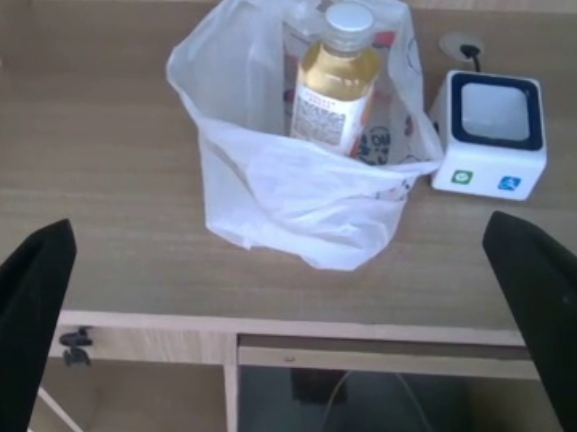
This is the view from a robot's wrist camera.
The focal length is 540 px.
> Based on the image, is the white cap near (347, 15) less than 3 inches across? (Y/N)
Y
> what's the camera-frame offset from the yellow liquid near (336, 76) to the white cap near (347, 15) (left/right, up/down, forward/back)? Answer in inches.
right by 0.2 inches, up by 1.5 inches, back by 0.7 inches
